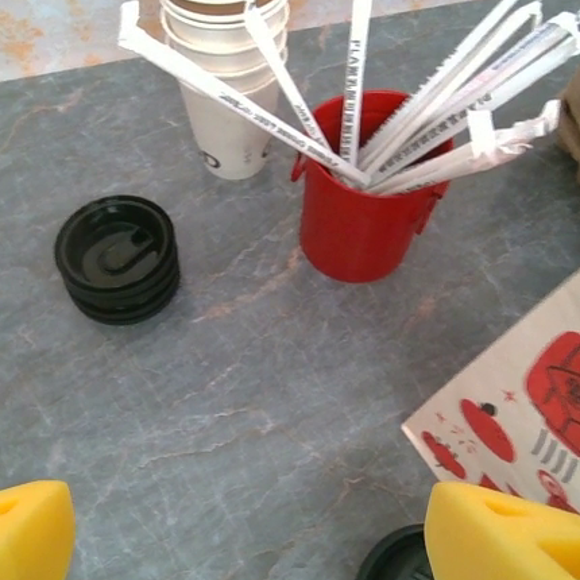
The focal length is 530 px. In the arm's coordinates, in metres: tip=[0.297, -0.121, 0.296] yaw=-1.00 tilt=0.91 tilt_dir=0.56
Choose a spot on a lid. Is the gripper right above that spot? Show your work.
Lid: pixel (115, 248)
Going straight down, the gripper lands at: (247, 553)
Error right in the image ≈ -0.100 m
Error up in the image ≈ 0.212 m
Image right, in the arm's axes = (cos(yaw), sin(yaw)) = (cos(-1.00), sin(-1.00)) = (0.540, -0.841)
Image up, in the arm's axes = (-sin(yaw), cos(yaw)) = (0.841, 0.540)
Move = error right × image right + error up × image up = -0.100 × (0.540, -0.841) + 0.212 × (0.841, 0.540) = (0.124, 0.199) m
Target = tip + move = (0.297, -0.121) + (0.124, 0.199) = (0.421, 0.078) m
Distance to move = √(0.124² + 0.199²) = 0.234 m
Lined up (within 0.02 m)? 0.234 ≥ 0.02, so no
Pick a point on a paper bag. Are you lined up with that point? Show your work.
Paper bag: pixel (561, 420)
Going straight down, the gripper lands at: (247, 553)
Error right in the image ≈ 0.122 m
Error up in the image ≈ 0.042 m
Image right, in the arm's axes = (cos(yaw), sin(yaw)) = (cos(-1.00), sin(-1.00)) = (0.540, -0.841)
Image up, in the arm's axes = (-sin(yaw), cos(yaw)) = (0.841, 0.540)
Move = error right × image right + error up × image up = 0.122 × (0.540, -0.841) + 0.042 × (0.841, 0.540) = (0.101, -0.080) m
Target = tip + move = (0.297, -0.121) + (0.101, -0.080) = (0.398, -0.201) m
Distance to move = √(0.101² + (-0.080)²) = 0.129 m
Lined up (within 0.02 m)? 0.129 ≥ 0.02, so no
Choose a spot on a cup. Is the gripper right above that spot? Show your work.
Cup: pixel (358, 234)
Going straight down, the gripper lands at: (247, 553)
Error right in the image ≈ 0.078 m
Error up in the image ≈ 0.202 m
Image right, in the arm's axes = (cos(yaw), sin(yaw)) = (cos(-1.00), sin(-1.00)) = (0.540, -0.841)
Image up, in the arm's axes = (-sin(yaw), cos(yaw)) = (0.841, 0.540)
Move = error right × image right + error up × image up = 0.078 × (0.540, -0.841) + 0.202 × (0.841, 0.540) = (0.212, 0.043) m
Target = tip + move = (0.297, -0.121) + (0.212, 0.043) = (0.509, -0.078) m
Distance to move = √(0.212² + 0.043²) = 0.216 m
Lined up (within 0.02 m)? 0.216 ≥ 0.02, so no
